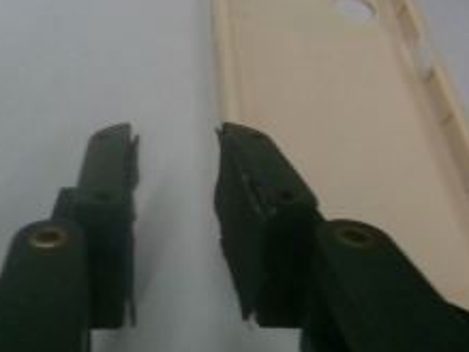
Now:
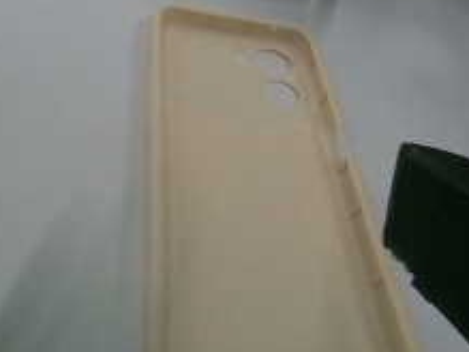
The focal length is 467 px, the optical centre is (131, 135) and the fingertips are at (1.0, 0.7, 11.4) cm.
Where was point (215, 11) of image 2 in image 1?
out of view
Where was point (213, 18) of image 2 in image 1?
out of view
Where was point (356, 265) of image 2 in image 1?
[449, 171]
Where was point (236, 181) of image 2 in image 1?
[312, 93]
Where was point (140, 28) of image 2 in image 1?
out of view
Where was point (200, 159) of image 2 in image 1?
[273, 73]
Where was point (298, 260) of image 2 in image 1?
[385, 167]
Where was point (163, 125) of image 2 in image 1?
[232, 41]
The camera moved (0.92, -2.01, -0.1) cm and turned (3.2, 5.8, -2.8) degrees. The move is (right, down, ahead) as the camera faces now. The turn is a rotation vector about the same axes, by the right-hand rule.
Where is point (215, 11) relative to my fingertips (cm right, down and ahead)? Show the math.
In image 1: out of view, so can't triangulate
Depth by eye ≈ 22.5 cm
Right of the camera = (x − centre x) × depth / focal length = (215 − 131) × 22.5 / 467 = 4.0 cm
Down from the camera = (y − centre y) × depth / focal length = (11 − 135) × 22.5 / 467 = -6.0 cm
Offset = (right, down, depth) − fingertips = (4.0, -6.0, 22.5) − (1.0, 0.7, 11.4) = (3.0, -6.7, 11.1) cm
Is that point where the fingertips would close? no
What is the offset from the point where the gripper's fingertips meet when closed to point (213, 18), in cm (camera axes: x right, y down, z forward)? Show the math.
In image 1: out of view, so can't triangulate
Depth by eye ≈ 22.5 cm
Right of the camera = (x − centre x) × depth / focal length = (213 − 131) × 22.5 / 467 = 4.0 cm
Down from the camera = (y − centre y) × depth / focal length = (18 − 135) × 22.5 / 467 = -5.6 cm
Offset = (right, down, depth) − fingertips = (4.0, -5.6, 22.5) − (1.0, 0.7, 11.4) = (3.0, -6.3, 11.1) cm
Is that point where the fingertips would close? no
